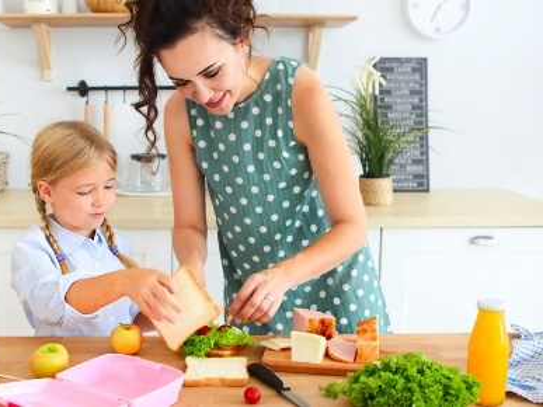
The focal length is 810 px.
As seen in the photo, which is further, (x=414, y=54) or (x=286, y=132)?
(x=414, y=54)

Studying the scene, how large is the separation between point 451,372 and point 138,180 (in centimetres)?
203

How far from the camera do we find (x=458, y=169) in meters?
3.29

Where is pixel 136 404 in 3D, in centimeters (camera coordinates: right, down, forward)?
(-20, 30, 120)

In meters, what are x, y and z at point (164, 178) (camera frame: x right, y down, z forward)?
(-0.42, -0.10, 3.13)

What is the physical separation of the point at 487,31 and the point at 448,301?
1133mm

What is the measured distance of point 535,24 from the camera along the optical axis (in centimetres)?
322

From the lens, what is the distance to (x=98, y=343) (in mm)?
1541

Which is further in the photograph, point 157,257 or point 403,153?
point 403,153

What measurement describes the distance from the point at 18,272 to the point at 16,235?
933 millimetres

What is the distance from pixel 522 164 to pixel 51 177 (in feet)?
7.04

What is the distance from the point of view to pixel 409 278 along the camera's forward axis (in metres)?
2.72

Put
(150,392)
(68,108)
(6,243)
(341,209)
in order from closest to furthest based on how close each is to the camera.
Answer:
1. (150,392)
2. (341,209)
3. (6,243)
4. (68,108)

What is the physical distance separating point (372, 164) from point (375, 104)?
22 centimetres

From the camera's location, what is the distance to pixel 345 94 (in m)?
3.20

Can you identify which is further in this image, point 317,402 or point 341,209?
point 341,209

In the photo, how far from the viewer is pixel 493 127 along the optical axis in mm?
3283

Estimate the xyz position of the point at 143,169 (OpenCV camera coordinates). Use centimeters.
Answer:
(-48, -13, 305)

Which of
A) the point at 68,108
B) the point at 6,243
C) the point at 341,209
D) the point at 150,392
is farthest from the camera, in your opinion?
the point at 68,108

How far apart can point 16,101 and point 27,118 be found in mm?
78

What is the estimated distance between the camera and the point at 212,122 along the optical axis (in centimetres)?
180

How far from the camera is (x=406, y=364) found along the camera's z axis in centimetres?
124

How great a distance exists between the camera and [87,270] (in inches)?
72.4
